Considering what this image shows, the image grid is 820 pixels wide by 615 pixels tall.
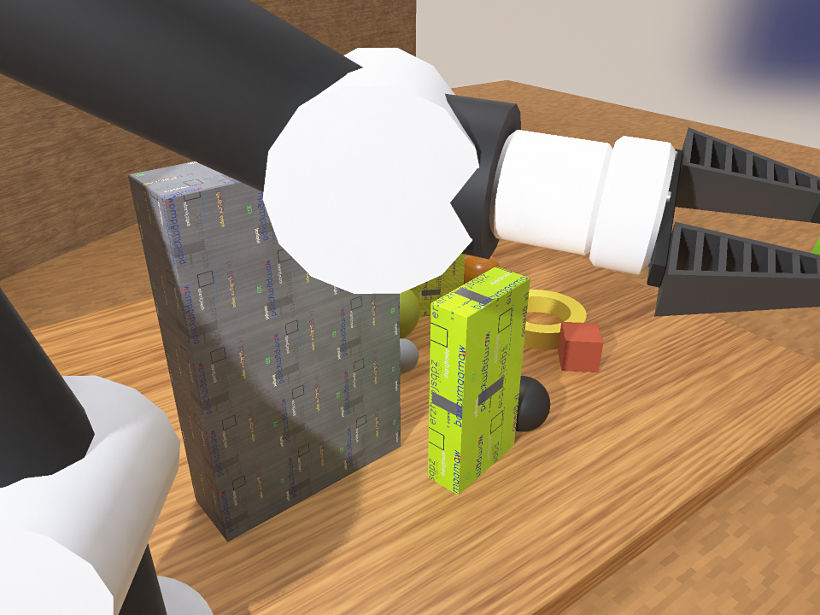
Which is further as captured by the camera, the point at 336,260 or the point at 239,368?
the point at 239,368

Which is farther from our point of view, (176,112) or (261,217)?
(261,217)

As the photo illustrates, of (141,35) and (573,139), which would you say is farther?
(573,139)

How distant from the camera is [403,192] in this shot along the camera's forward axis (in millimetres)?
316

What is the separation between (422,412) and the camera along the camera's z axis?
718mm

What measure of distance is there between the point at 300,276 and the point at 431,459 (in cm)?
22.1

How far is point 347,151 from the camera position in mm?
306

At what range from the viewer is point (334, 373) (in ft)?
1.868

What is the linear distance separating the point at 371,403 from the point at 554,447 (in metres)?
0.195

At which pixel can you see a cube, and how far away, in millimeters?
[580, 347], 768 millimeters

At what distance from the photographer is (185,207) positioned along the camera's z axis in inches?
16.83

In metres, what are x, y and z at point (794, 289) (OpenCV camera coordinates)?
(0.162, -0.008, 0.283)

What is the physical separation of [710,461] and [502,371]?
0.235 m

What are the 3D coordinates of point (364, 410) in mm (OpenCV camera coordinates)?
(-42, 94, 612)

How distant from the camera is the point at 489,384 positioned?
1.919ft

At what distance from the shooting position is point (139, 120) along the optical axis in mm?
295

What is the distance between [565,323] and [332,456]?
33.9 cm

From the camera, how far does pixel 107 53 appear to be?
270 millimetres
